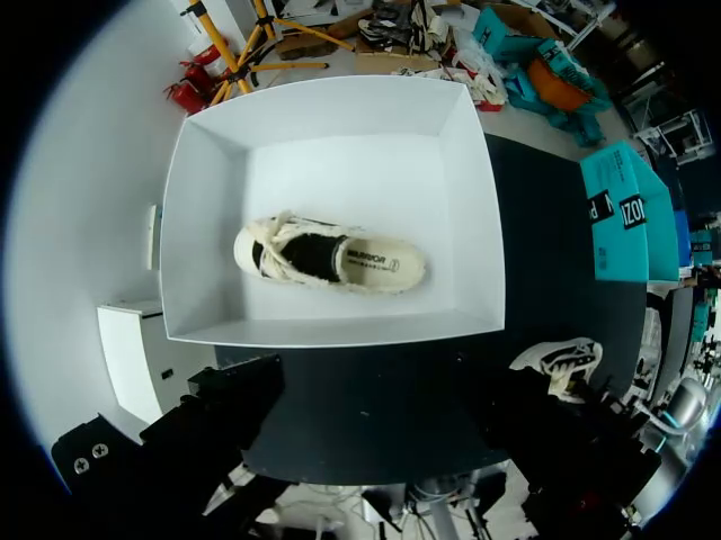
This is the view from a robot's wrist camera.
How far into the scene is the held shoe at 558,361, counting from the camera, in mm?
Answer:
approx. 291 mm
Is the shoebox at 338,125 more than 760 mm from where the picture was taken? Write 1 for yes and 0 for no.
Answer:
0
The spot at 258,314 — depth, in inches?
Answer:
approx. 13.4 in
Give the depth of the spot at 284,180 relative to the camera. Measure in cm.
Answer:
approx. 33.8 cm
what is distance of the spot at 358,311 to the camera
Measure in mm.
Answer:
approx. 342 mm
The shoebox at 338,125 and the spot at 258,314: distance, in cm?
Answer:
approx. 31.6 cm
